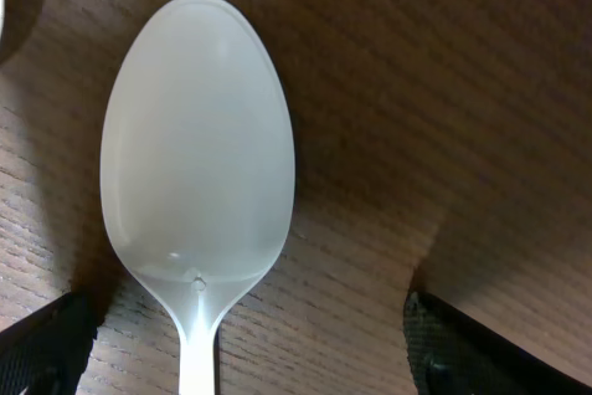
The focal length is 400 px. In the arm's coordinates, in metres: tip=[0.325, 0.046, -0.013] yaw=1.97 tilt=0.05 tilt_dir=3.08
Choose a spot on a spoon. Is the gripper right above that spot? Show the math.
Spoon: at (197, 167)
Spot straight below the gripper: (240, 314)
Offset right in the image ≈ -0.008 m
Offset up in the image ≈ 0.040 m
Image right, in the arm's axes = (cos(yaw), sin(yaw)) = (cos(1.97), sin(1.97)) = (-0.389, 0.921)
Image up, in the arm's axes = (-sin(yaw), cos(yaw)) = (-0.921, -0.389)
Move = offset right * image right + offset up * image up = -0.008 * (-0.389, 0.921) + 0.040 * (-0.921, -0.389) = (-0.034, -0.023) m
Target = tip + move = (0.325, 0.046) + (-0.034, -0.023) = (0.291, 0.023) m
Distance to move = sqrt((-0.034)^2 + (-0.023)^2) = 0.041 m
Lined up (within 0.02 m)? 0.041 >= 0.02, so no
